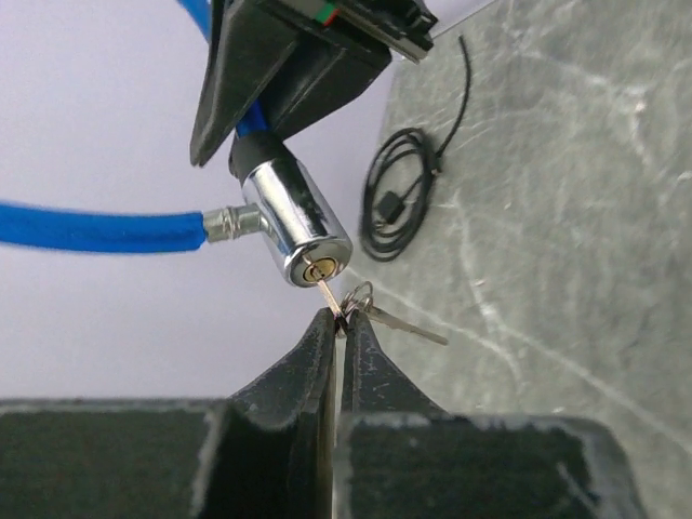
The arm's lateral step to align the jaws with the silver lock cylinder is 0.012m to the left.
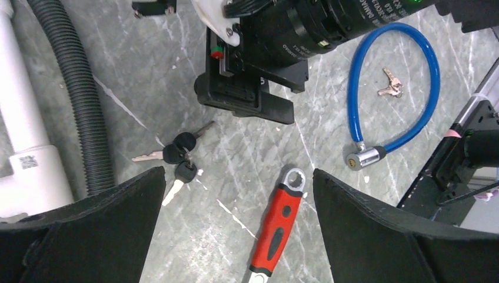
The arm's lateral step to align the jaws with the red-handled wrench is 0.045m to the right.
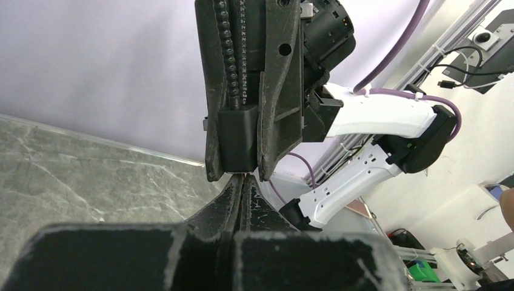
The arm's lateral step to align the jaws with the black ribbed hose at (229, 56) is 0.006m to the left.
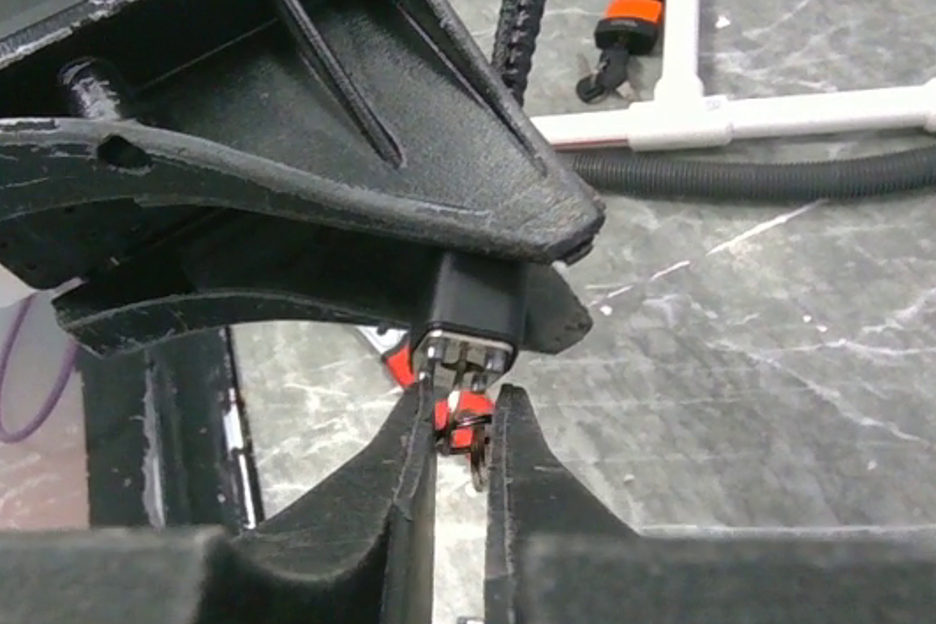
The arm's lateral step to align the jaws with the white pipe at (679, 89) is 0.130m to the right.
